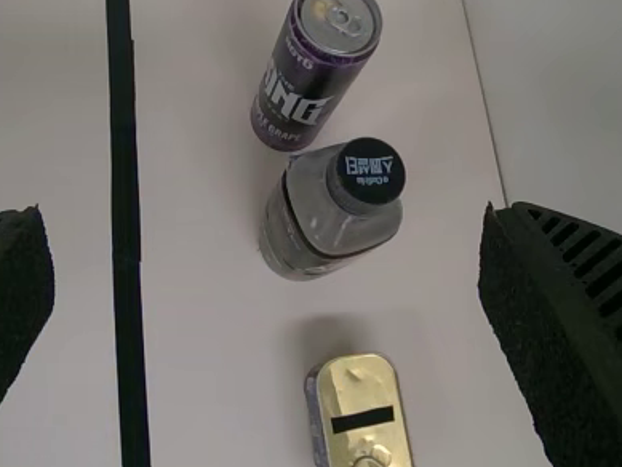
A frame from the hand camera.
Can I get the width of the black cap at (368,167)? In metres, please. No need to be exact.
0.04 metres
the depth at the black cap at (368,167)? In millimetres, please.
330 millimetres
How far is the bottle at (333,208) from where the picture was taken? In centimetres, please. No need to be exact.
34 centimetres
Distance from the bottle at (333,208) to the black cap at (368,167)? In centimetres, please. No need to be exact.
3 centimetres
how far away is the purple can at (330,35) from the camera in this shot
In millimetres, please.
368 millimetres
